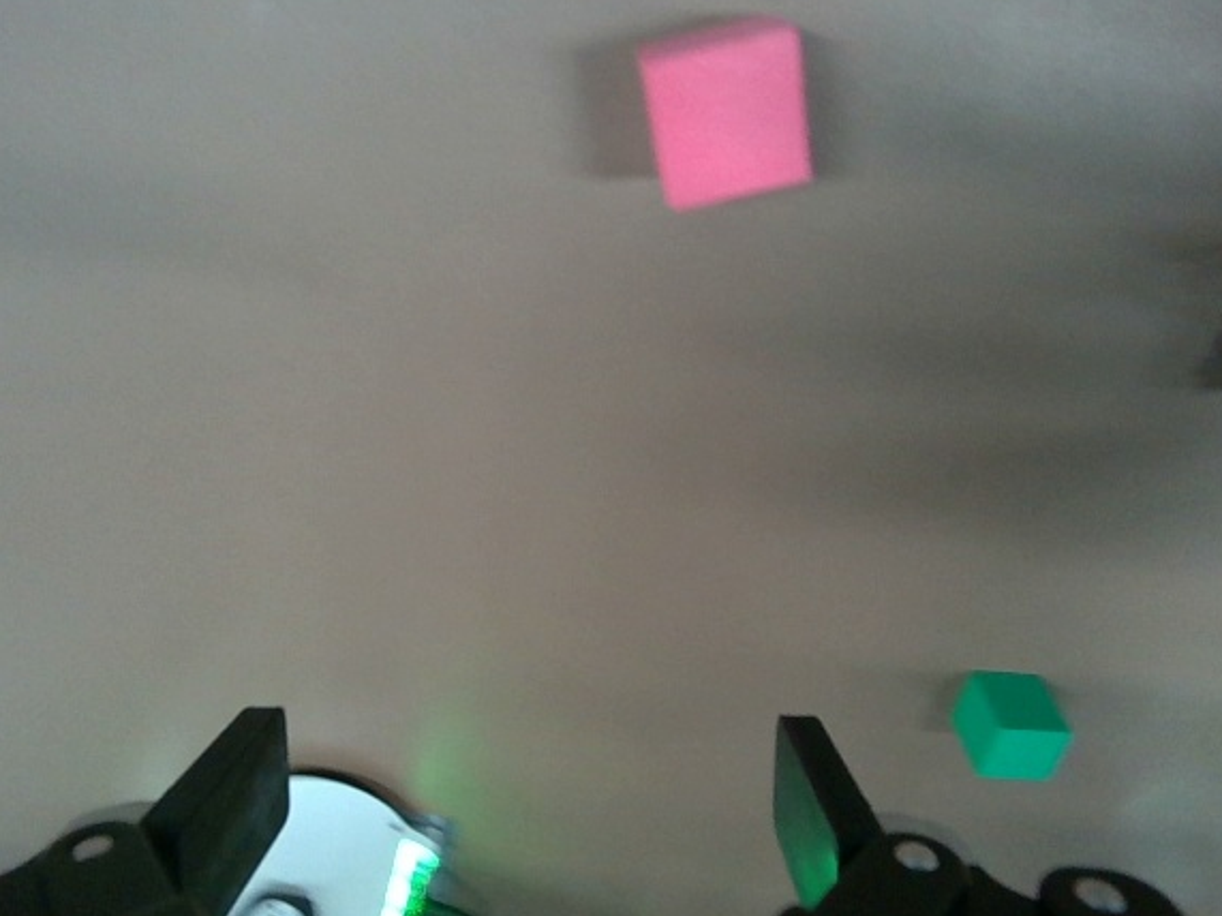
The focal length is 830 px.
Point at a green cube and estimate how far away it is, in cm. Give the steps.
Pixel: (1013, 728)
Edge pixels: (1012, 673), (1012, 777)
Span in pixels = 777 − 673 = 104 px
Physical span ≈ 6.9 cm
Distance = focal length × physical span / span in pixels = 830 × 6.9 / 104 = 55.1 cm
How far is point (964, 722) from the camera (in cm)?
57.8
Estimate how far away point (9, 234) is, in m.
0.418
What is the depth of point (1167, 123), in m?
0.383
